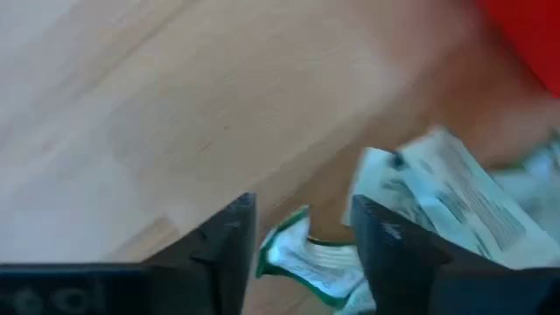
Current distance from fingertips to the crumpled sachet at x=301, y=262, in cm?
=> 2
